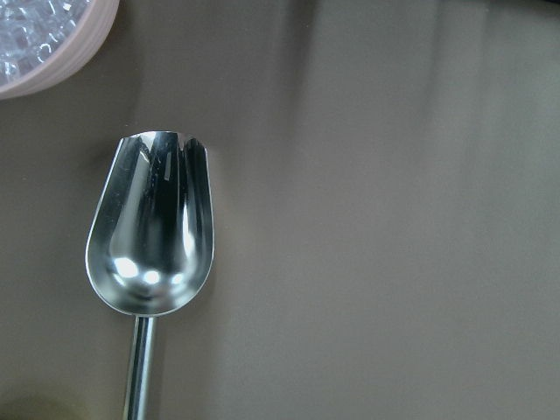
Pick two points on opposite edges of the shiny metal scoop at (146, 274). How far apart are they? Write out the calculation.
Actual span ~ 9.1 cm
Edge pixels: (85, 257), (199, 290)
Apparent span = sqrt((199 - 85)**2 + (290 - 257)**2) = 119 px
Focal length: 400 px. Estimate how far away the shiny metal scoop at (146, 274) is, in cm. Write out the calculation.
Depth = focal length * actual span / apparent span = 400 * 9.1 / 119 = 30.6 cm
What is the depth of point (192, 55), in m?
0.334
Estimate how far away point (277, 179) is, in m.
0.341
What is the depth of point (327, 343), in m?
0.351
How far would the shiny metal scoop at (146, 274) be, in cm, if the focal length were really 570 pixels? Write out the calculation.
Depth = focal length * actual span / apparent span = 570 * 9.1 / 119 = 43.6 cm
